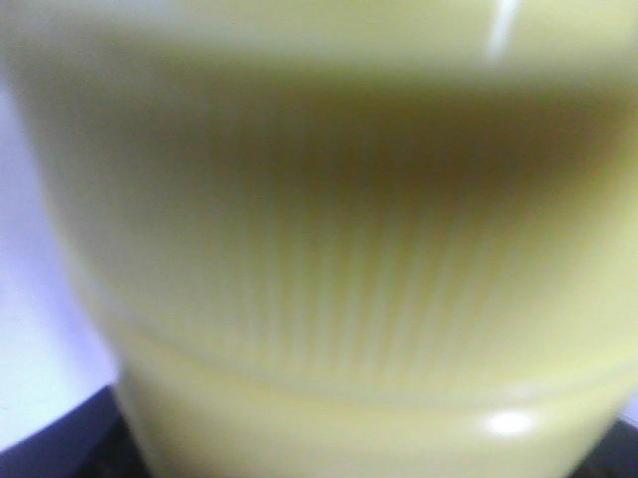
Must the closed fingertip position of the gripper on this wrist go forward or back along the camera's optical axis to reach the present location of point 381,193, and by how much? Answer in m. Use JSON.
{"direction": "forward", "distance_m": 0.019}

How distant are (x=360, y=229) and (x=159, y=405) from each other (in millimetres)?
74

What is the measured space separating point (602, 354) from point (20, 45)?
316 mm

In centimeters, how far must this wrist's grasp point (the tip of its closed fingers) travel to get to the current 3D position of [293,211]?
3.8

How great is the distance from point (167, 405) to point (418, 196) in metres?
0.09

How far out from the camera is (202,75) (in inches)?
5.91

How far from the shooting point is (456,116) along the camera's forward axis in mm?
155

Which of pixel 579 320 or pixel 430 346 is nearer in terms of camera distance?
pixel 430 346

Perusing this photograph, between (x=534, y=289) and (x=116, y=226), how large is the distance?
0.13 m

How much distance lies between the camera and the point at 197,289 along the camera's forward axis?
0.392 ft

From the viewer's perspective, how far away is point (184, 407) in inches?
3.22

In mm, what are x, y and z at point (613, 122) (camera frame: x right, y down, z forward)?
(114, -40, 190)

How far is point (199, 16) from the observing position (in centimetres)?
16.1

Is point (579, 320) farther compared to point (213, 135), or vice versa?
point (579, 320)

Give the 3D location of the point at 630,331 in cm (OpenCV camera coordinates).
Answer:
(10.5, 3.5, 16.5)

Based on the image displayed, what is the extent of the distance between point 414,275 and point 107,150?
9.4 cm

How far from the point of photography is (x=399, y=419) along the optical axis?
0.330ft

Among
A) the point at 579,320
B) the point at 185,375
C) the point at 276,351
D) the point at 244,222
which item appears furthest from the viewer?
the point at 579,320

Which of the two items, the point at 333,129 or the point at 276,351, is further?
the point at 333,129

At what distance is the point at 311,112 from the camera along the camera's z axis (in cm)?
14.6

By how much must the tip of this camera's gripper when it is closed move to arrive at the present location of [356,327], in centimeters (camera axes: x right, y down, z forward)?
(0.6, -0.9, -0.5)

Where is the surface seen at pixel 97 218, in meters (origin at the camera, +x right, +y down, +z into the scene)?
(-0.077, -0.003, 0.173)

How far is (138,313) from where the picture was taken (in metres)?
0.12

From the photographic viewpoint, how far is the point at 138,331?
114 mm

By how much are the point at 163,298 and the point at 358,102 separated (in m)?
0.08

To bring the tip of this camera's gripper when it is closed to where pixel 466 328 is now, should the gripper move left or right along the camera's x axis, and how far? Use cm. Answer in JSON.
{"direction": "right", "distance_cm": 3.3}

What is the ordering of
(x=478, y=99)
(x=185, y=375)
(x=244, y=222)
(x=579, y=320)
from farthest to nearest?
(x=579, y=320) → (x=478, y=99) → (x=244, y=222) → (x=185, y=375)
